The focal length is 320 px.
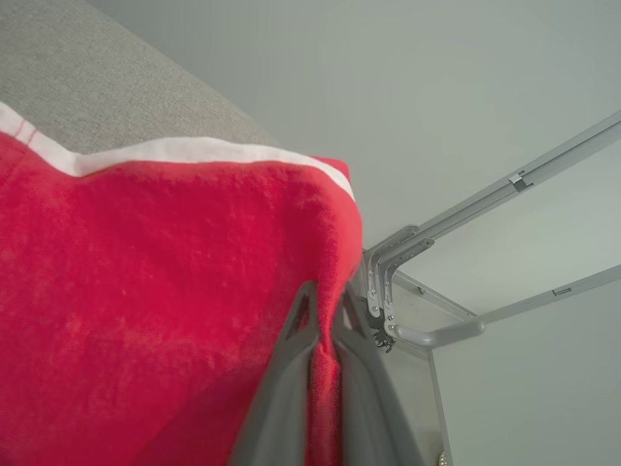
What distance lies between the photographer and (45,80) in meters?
0.181

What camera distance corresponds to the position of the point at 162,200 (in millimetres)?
127

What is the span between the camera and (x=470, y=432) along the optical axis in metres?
0.694

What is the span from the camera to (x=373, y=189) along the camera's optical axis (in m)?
0.767

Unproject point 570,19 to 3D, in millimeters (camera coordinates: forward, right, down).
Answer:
(492, 404, -333)

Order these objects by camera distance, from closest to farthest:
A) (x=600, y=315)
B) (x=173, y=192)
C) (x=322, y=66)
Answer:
(x=173, y=192)
(x=322, y=66)
(x=600, y=315)

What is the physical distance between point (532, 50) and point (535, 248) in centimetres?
61.5

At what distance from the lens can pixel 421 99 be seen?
59.9cm

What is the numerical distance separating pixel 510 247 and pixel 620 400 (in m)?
0.490

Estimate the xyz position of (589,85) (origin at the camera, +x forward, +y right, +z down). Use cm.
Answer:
(56.9, 50.4, -26.7)

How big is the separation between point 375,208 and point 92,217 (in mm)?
736

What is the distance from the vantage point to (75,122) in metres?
0.179

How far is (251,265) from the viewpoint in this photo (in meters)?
0.117

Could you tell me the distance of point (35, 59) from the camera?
18.4cm

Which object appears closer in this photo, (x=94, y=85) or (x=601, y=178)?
(x=94, y=85)

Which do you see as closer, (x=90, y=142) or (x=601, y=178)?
(x=90, y=142)

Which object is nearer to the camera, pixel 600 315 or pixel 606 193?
pixel 600 315

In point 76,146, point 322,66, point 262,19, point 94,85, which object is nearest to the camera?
point 76,146

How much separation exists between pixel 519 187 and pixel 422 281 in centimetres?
44.1

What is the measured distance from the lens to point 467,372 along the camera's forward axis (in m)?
0.768

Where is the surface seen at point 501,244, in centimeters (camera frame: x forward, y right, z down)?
(91.9, 55.7, 3.5)

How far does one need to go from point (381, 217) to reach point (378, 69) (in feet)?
1.231

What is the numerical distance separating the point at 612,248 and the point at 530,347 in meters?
0.491
